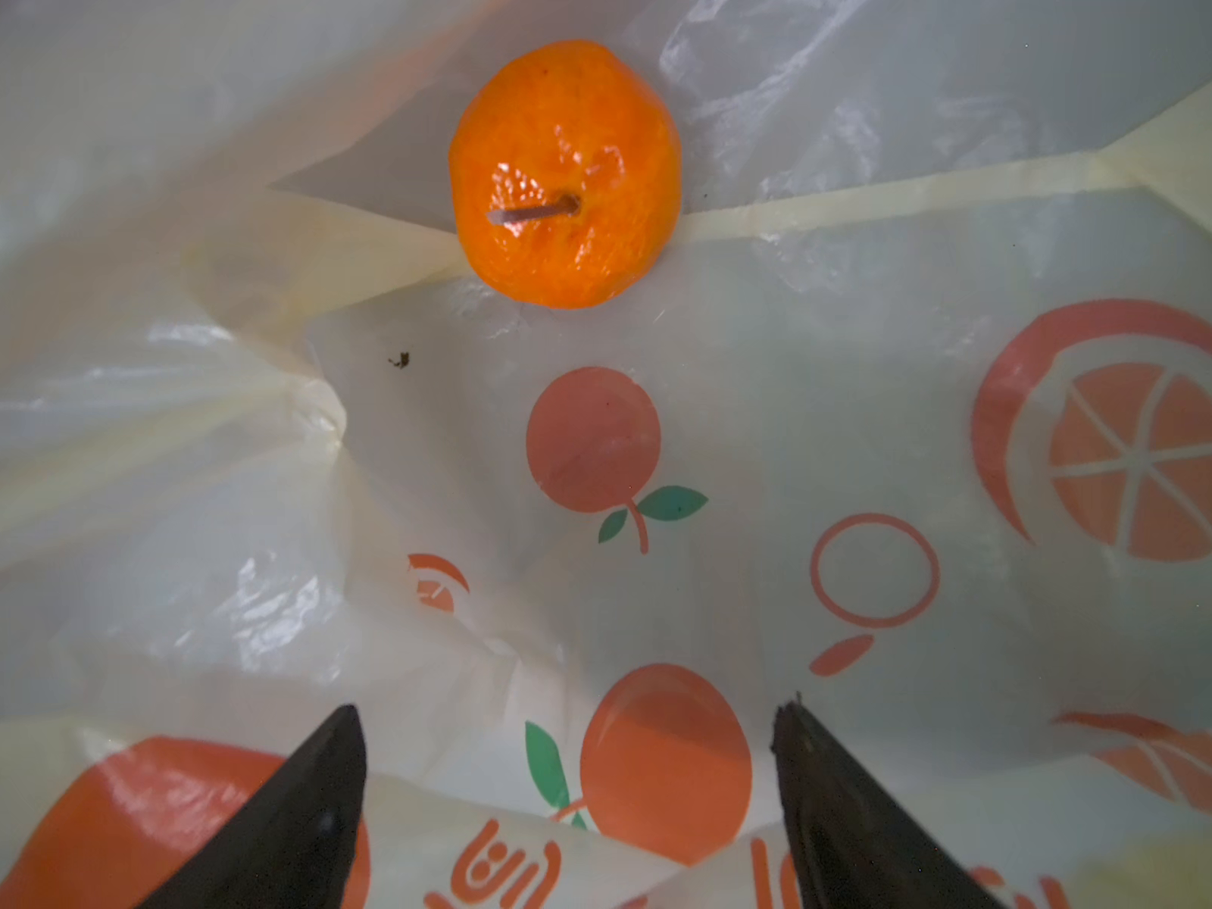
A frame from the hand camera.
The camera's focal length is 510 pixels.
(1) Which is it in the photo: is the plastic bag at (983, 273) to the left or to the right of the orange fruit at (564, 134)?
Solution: Right.
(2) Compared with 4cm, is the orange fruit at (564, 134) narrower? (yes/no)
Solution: No.
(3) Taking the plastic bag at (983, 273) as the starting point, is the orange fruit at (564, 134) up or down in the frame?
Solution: Up.
